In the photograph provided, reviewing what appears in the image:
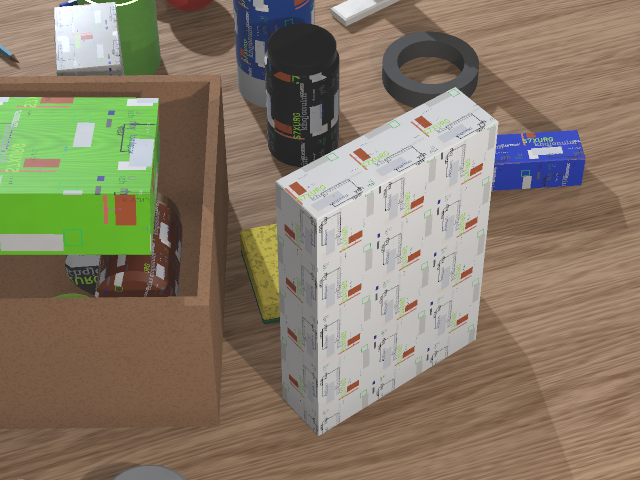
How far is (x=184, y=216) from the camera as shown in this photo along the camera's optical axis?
1637mm

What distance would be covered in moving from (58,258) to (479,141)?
0.497 meters

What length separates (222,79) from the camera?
70.54 inches

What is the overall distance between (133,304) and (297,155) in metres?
0.393

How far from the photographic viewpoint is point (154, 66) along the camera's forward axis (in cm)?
179.4

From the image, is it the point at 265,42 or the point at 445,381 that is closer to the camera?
the point at 445,381

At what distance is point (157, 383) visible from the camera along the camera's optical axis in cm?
140.6

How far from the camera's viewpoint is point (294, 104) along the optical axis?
162.0cm

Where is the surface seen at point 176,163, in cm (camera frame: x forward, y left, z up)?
(160.9, 14.7, 7.8)

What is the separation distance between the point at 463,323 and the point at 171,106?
1.176 feet

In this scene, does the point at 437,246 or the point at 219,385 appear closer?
the point at 437,246

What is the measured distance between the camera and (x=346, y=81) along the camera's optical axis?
1.788 meters

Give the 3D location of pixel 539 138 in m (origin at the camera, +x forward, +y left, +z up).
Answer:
(1.662, -0.232, 0.107)

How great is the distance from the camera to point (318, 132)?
1652mm

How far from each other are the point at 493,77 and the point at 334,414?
0.527m

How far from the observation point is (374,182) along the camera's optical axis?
4.157 feet
